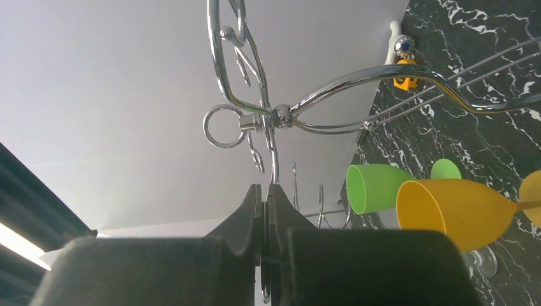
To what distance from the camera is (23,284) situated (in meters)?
2.038

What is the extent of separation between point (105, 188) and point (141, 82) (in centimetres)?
44.5

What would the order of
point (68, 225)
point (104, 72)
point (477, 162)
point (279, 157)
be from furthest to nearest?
point (68, 225)
point (279, 157)
point (104, 72)
point (477, 162)

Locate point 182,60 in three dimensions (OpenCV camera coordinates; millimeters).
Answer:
(-187, -202, 581)

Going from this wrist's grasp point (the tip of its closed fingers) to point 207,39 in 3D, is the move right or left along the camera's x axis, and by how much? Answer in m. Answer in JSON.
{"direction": "left", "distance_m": 0.121}

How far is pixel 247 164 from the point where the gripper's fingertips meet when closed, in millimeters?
719

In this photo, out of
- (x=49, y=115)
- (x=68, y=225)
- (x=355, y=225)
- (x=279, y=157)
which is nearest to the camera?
(x=49, y=115)

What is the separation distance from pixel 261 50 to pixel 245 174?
0.431 meters

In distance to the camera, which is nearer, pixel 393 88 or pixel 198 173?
pixel 393 88

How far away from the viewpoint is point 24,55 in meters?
0.529

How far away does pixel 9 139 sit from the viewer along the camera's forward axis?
2.247 feet

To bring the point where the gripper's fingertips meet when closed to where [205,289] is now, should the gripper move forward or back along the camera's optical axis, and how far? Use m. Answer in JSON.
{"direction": "back", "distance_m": 0.117}

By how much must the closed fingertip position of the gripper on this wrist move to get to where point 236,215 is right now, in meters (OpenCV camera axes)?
(-0.005, 0.004, -0.049)

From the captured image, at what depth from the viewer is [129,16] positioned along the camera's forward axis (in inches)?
19.82

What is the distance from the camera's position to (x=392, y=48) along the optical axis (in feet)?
1.892

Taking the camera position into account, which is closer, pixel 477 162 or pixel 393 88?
pixel 477 162

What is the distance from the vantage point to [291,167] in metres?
0.905

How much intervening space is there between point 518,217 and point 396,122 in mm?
311

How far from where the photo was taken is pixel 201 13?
1.693ft

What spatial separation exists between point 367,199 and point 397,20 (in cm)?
39.0

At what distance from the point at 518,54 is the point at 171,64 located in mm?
578

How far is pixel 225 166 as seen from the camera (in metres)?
0.863

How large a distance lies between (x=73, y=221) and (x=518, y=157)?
279.4 centimetres

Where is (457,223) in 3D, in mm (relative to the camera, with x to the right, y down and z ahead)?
(176, 64, 259)

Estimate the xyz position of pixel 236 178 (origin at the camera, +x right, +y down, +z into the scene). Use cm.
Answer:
(-11.4, 7.4, 91.1)

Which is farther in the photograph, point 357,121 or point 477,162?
point 357,121

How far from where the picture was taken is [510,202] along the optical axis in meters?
0.289
